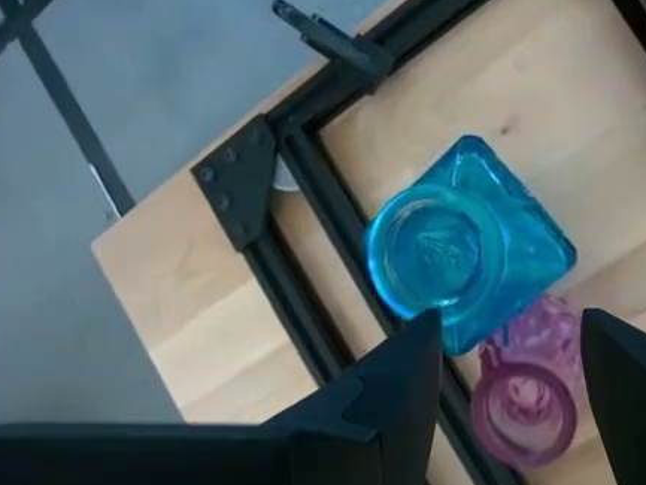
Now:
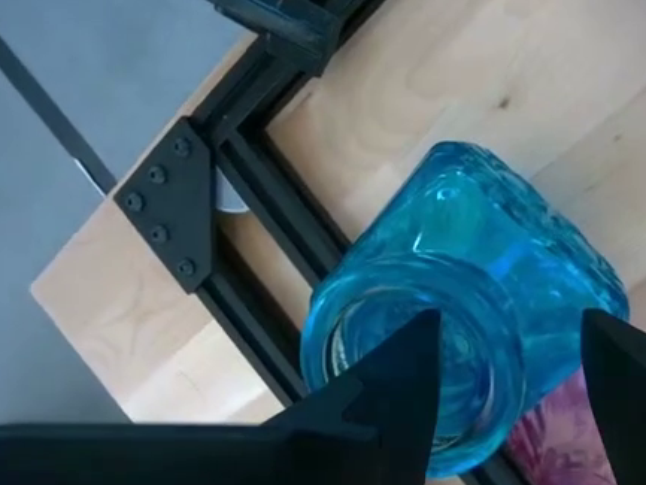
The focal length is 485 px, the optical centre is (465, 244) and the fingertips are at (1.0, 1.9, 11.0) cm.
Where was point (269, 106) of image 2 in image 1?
[328, 113]
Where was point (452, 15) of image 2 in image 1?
[471, 66]
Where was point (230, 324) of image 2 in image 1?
[266, 281]
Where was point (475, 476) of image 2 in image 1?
[457, 434]
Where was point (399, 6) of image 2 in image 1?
[433, 56]
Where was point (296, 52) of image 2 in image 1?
[357, 76]
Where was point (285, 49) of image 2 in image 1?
[349, 73]
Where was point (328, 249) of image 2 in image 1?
[356, 224]
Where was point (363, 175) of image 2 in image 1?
[390, 173]
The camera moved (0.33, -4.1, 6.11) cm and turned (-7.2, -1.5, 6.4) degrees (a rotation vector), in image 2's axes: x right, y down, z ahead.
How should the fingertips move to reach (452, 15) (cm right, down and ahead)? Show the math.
Same point in image 1: (471, 66)
Lens distortion: small
Without the rotation = (471, 66) rotated by (7.2, 1.5, -6.4) degrees = (460, -7)
Shift in y = -7 - 15 = -22 px
Pixels from centre = -7 - 244 = -251 px
Depth = (focal length · move down - pixels from centre · move ahead) / shift = (485 · (-4.1) - (-251) · 6.11) / (-22) = (-1988.5 - (-1533.61)) / (-22) = -454.89 / (-22) = 20.7 cm
Right of the camera = (x - centre x) · depth / focal length = (452 - 465) · 20.7 / 485 = -0.6 cm
Down from the camera = (y - centre y) · depth / focal length = (15 - 244) · 20.7 / 485 = -9.8 cm
Offset = (right, down, depth) - fingertips = (-0.6, -9.8, 20.7) - (1.0, 1.9, 11.0) = (-1.6, -11.7, 9.7) cm
Would the fingertips close on that exact spot? no
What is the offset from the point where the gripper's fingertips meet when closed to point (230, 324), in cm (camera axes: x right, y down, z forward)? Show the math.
Same point in image 1: (266, 281)
Lens distortion: small
Without the rotation = (266, 281) rotated by (7.2, 1.5, -6.4) degrees = (283, 241)
Shift in y = 241 - 324 = -83 px
Pixels from centre = 241 - 244 = -3 px
Depth = (focal length · move down - pixels from centre · move ahead) / shift = (485 · (-4.1) - (-3) · 6.11) / (-83) = (-1988.5 - (-18.33)) / (-83) = -1970.17 / (-83) = 23.7 cm
Right of the camera = (x - centre x) · depth / focal length = (230 - 465) · 23.7 / 485 = -11.5 cm
Down from the camera = (y - centre y) · depth / focal length = (324 - 244) · 23.7 / 485 = 3.9 cm
Offset = (right, down, depth) - fingertips = (-11.5, 3.9, 23.7) - (1.0, 1.9, 11.0) = (-12.5, 2.0, 12.7) cm
Would the fingertips close on that exact spot? no
